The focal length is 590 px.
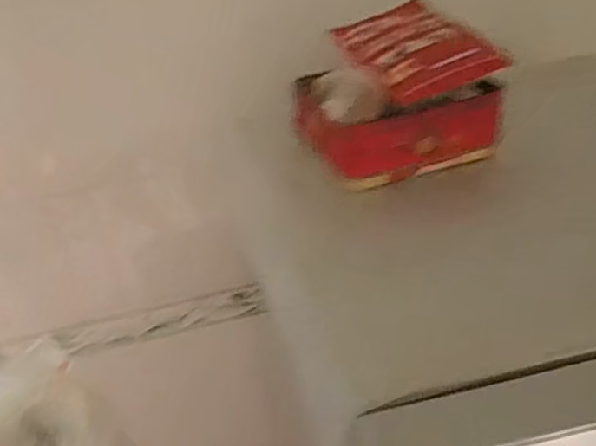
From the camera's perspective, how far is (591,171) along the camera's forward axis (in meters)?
0.873

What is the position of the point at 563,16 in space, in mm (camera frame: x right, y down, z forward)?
(384, -287, 930)

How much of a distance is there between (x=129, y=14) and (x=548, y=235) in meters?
0.672

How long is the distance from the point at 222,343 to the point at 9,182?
0.405 metres

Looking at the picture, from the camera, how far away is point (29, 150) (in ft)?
2.882

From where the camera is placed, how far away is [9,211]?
2.953 ft

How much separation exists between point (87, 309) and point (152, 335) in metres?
0.126

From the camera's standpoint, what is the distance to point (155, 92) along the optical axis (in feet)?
3.057

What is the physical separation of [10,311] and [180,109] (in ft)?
1.425

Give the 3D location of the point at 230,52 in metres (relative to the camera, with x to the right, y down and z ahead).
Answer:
(-0.105, -0.247, 0.956)

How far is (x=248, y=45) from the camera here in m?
0.964

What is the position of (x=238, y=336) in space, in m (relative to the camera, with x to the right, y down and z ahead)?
(-0.104, 0.201, 0.981)

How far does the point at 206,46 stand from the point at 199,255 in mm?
340

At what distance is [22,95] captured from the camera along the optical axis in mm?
841

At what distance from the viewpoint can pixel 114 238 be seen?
985 millimetres

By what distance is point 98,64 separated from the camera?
0.878 metres

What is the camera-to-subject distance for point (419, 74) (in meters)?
0.595
